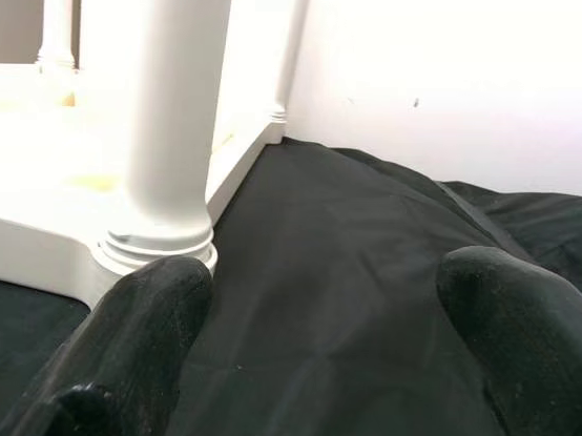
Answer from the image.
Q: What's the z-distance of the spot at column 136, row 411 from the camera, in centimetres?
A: 6.2 cm
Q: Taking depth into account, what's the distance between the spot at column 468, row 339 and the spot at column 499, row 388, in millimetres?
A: 14 mm
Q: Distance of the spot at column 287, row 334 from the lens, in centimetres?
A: 20.9 cm
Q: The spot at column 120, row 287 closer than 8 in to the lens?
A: yes
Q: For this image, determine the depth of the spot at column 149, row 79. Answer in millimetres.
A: 166 mm
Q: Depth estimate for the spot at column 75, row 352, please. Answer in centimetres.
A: 6.2 cm
